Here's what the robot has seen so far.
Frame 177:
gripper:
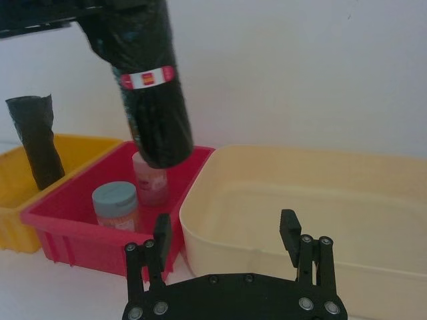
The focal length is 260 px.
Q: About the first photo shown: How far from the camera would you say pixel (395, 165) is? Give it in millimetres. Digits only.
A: 369
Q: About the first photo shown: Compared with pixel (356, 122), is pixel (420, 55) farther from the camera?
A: No.
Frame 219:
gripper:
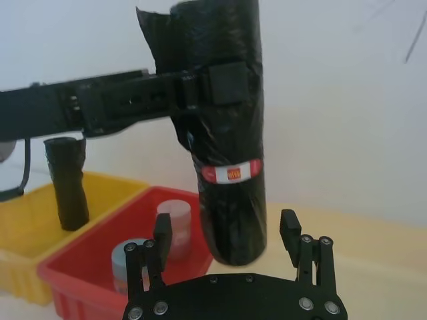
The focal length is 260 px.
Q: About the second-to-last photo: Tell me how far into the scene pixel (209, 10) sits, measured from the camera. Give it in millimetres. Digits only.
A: 404
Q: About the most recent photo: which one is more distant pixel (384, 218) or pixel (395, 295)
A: pixel (384, 218)
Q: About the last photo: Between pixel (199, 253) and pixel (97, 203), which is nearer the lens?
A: pixel (199, 253)
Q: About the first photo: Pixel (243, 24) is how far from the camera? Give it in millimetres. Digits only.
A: 399
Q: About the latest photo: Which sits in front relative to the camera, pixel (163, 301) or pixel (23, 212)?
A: pixel (163, 301)
